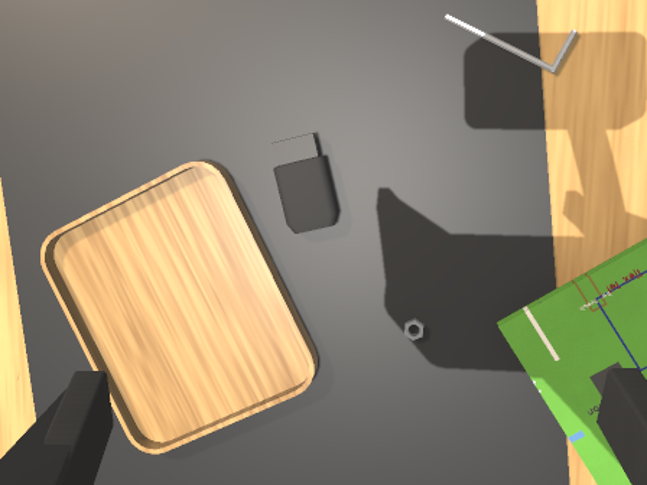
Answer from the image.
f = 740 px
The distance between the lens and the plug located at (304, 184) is 38.0 cm.
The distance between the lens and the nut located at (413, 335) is 39.2 cm.
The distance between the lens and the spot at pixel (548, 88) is 37.2 cm.
